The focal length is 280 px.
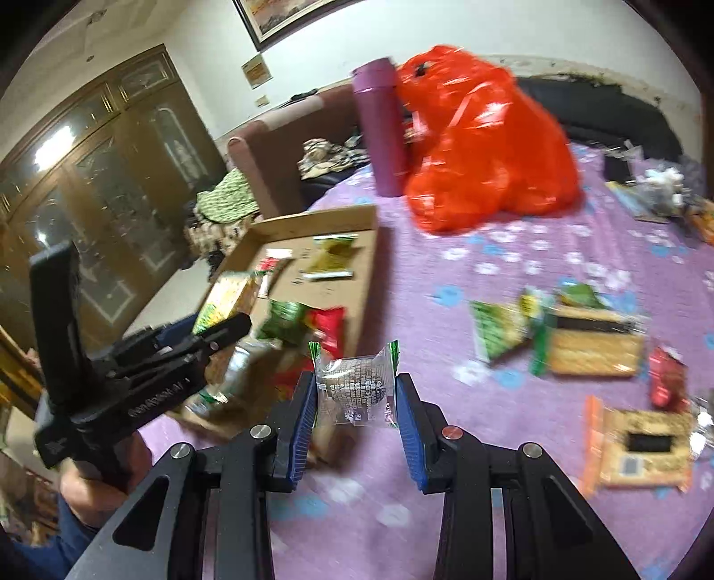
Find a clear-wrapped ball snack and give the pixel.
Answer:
(354, 386)

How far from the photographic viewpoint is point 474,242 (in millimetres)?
284

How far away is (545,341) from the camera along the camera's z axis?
16.1 centimetres

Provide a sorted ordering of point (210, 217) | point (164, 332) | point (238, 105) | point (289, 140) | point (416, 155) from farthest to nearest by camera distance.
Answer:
point (238, 105) > point (210, 217) > point (289, 140) > point (416, 155) > point (164, 332)

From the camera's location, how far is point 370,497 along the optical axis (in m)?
0.154

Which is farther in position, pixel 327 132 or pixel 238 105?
pixel 238 105

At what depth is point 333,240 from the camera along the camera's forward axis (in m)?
0.317

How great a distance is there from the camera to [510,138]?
0.223 m

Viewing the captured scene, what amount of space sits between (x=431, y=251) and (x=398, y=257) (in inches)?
1.54

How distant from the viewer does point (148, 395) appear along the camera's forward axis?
10.3 centimetres

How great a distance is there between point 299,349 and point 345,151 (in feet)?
4.615

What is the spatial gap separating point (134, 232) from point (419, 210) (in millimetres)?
3060

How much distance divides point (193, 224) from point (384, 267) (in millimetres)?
2346

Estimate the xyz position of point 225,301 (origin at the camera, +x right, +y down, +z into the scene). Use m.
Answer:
(-0.096, -0.004, 0.192)

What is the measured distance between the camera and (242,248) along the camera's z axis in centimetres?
37.7

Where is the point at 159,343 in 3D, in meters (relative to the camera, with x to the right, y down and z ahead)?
(-0.154, 0.028, 0.178)

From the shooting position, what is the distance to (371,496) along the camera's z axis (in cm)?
15.4

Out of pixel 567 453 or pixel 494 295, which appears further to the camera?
pixel 494 295
